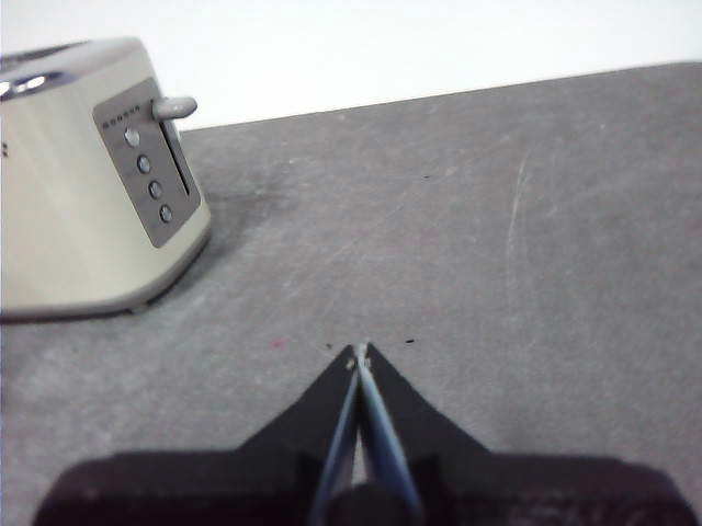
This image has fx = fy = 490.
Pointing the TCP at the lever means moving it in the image up.
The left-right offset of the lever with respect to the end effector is 14.4 cm to the left.
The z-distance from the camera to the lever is 37.1 cm.
